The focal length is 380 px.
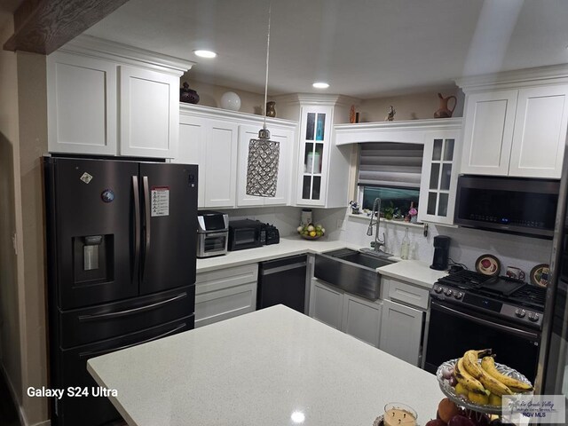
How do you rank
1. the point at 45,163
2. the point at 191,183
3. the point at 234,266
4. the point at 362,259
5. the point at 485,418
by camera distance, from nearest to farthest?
the point at 485,418 → the point at 45,163 → the point at 191,183 → the point at 234,266 → the point at 362,259

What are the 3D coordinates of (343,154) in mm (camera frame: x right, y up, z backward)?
(616, 607, -3941)

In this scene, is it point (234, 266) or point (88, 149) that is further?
point (234, 266)

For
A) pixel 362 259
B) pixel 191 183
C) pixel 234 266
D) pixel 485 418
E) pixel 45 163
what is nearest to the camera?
pixel 485 418

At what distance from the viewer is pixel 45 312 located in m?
2.28

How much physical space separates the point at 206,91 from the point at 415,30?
2111mm

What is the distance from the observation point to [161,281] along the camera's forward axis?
252cm

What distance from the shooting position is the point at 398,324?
3.01 meters

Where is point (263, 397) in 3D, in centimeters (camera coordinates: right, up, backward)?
(-7, -64, -132)

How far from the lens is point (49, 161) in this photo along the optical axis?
2.09 meters

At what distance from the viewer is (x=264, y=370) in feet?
4.85

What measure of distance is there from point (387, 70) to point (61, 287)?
8.22 feet

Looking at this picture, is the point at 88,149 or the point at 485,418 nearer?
the point at 485,418

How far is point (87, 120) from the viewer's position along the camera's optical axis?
2328 millimetres

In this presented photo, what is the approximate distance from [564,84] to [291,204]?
7.96 feet

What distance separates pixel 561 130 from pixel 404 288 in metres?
1.48

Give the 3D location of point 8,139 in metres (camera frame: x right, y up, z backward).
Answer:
(-1.68, 0.45, -2.30)

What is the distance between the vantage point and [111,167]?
7.22ft

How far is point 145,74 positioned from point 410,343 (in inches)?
108

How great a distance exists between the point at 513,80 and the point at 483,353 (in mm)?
2225

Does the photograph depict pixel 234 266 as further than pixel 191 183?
Yes

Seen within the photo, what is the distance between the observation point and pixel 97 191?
85.1 inches

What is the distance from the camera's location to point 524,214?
8.24 ft
